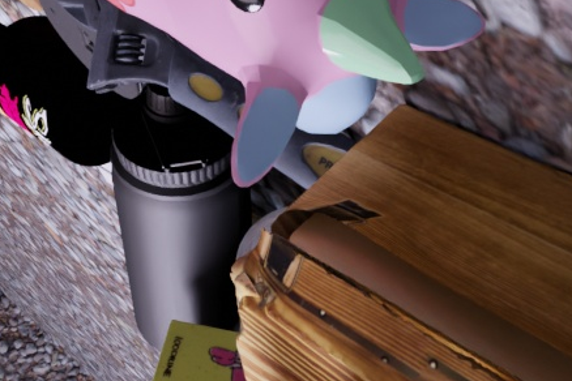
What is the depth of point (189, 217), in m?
0.732
